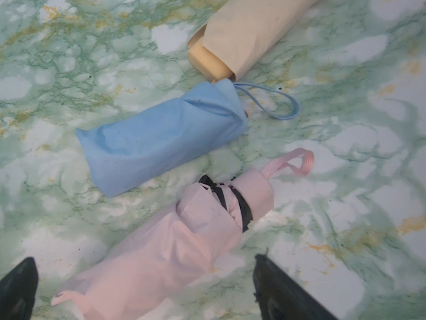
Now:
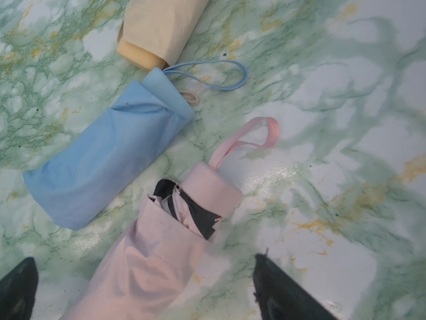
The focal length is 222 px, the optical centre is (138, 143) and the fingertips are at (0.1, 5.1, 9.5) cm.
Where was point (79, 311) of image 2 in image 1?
[111, 266]
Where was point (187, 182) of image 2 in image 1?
[239, 182]
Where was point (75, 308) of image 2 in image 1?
[106, 262]
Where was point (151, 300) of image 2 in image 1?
[182, 272]
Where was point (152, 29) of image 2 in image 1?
[231, 46]
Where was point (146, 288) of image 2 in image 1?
[182, 261]
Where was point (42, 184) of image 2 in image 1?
[96, 145]
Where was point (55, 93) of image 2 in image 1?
[113, 67]
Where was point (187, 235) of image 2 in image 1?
[232, 224]
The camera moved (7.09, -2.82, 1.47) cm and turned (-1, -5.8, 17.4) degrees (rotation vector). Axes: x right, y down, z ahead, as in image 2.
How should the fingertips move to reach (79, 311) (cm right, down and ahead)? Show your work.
Match in image 1: (111, 266)
Lens distortion: small
Without the rotation = (111, 266) rotated by (1, 5.8, -17.4) degrees = (170, 260)
Shift in x = 170 - 79 = 91 px
Pixels from centre = 170 - 138 = 32 px
Depth = (focal length · move right - pixels from centre · move ahead) / shift = (222 · 7.09 - 32 · 1.47) / 91 = (1573.98 - 47.04) / 91 = 1526.94 / 91 = 16.8 cm
Right of the camera ≈ -4.6 cm
Down from the camera ≈ 11.9 cm
Offset = (right, down, depth) - fingertips = (-4.6, 11.9, 16.8) - (0.1, 5.1, 9.5) = (-4.7, 6.8, 7.3) cm
Between the fingers? no
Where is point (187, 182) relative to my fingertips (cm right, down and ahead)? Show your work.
Match in image 1: (239, 182)
Lens distortion: small
Without the rotation = (239, 182) rotated by (1, 5.8, -17.4) degrees = (274, 143)
Shift in x = 274 - 187 = 87 px
Pixels from centre = 274 - 138 = 136 px
Depth = (focal length · move right - pixels from centre · move ahead) / shift = (222 · 7.09 - 136 · 1.47) / 87 = (1573.98 - 199.92) / 87 = 1374.06 / 87 = 15.8 cm
Right of the camera ≈ 3.4 cm
Down from the camera ≈ 2.6 cm
Offset = (right, down, depth) - fingertips = (3.4, 2.6, 15.8) - (0.1, 5.1, 9.5) = (3.3, -2.5, 6.3) cm
Between the fingers? no
